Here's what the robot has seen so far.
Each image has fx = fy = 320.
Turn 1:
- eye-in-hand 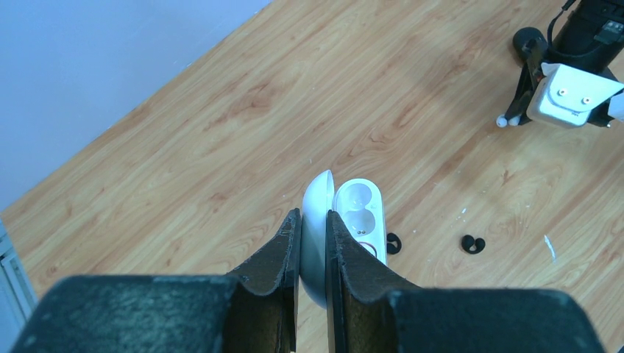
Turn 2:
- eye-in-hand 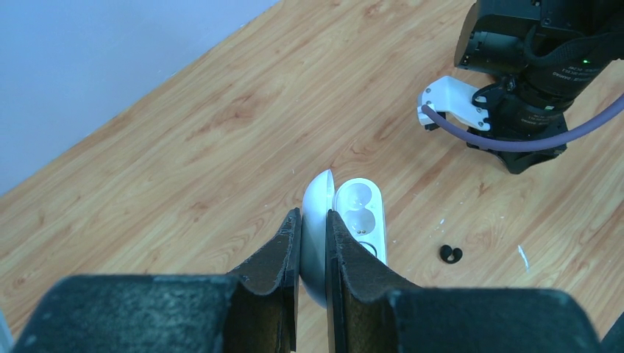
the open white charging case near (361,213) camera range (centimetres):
15.8
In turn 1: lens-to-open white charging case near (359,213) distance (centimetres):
15.8
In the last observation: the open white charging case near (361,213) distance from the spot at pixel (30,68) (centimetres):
50.3
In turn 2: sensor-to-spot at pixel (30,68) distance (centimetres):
41.5
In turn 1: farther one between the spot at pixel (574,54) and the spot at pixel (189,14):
spot at pixel (189,14)
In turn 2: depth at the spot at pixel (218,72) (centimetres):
55.9
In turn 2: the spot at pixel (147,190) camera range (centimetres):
48.3
